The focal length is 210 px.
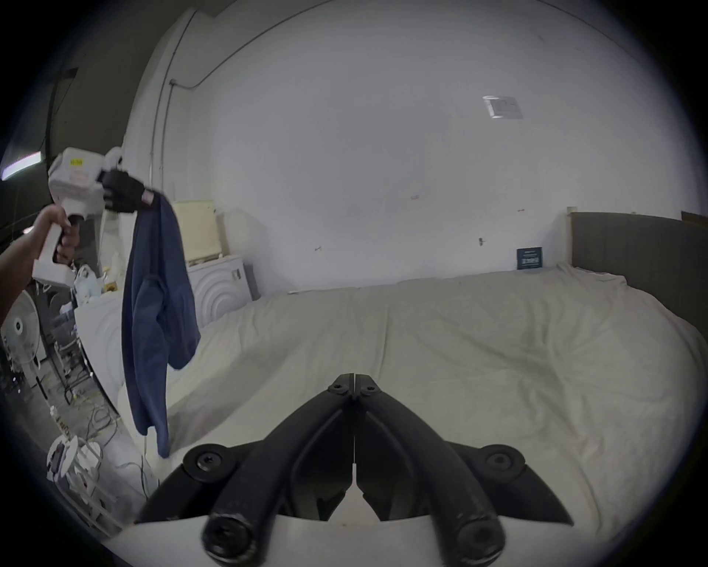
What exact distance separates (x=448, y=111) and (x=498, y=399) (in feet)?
4.389

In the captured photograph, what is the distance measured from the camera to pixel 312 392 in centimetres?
40.4

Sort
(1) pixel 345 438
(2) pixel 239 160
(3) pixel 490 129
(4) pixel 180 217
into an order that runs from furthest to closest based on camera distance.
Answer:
(2) pixel 239 160 > (4) pixel 180 217 > (3) pixel 490 129 > (1) pixel 345 438

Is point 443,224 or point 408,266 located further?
point 408,266

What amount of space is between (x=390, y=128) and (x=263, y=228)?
1.106 m

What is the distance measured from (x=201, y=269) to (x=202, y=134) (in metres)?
1.612

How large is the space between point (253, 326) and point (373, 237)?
798mm

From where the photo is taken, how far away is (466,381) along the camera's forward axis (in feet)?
1.129

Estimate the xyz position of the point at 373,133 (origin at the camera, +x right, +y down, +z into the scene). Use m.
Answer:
(0.114, -0.878, 1.020)

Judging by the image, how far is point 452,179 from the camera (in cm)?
96.5

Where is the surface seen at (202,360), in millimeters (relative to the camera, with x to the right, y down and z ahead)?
(-529, 269, 579)

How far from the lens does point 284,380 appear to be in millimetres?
453

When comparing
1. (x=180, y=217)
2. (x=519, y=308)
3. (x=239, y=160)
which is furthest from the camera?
(x=239, y=160)

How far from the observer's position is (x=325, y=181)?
1.193m

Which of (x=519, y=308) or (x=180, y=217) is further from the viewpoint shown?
(x=180, y=217)

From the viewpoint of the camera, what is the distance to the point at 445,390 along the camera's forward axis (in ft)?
1.113

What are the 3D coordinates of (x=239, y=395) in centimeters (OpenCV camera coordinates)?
(-27.4, 26.7, 40.8)

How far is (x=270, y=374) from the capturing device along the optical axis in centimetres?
48.4

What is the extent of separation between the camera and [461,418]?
26.9 centimetres

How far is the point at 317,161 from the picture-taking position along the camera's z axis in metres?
1.173

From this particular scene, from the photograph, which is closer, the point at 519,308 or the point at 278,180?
the point at 519,308

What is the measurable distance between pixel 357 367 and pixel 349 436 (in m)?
0.402

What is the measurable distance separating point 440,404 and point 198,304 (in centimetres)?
129.8
